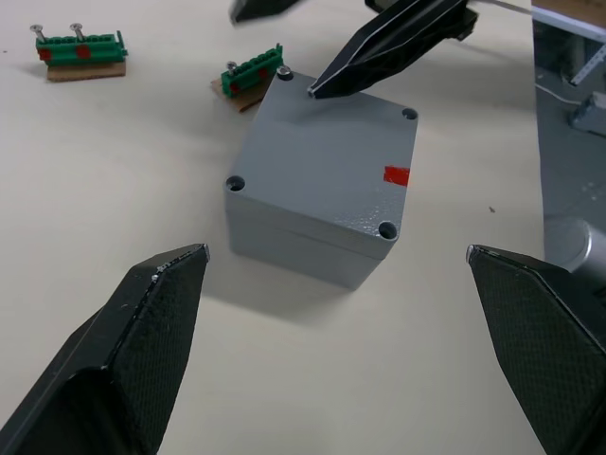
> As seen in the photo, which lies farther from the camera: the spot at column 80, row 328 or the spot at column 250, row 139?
The spot at column 250, row 139 is farther.
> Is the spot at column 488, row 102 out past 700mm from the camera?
No.
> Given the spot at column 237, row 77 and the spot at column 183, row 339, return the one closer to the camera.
Looks like the spot at column 183, row 339.
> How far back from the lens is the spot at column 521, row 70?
310mm from the camera.
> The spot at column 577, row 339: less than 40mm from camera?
No.
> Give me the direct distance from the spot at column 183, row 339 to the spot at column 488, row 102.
roughly 291mm
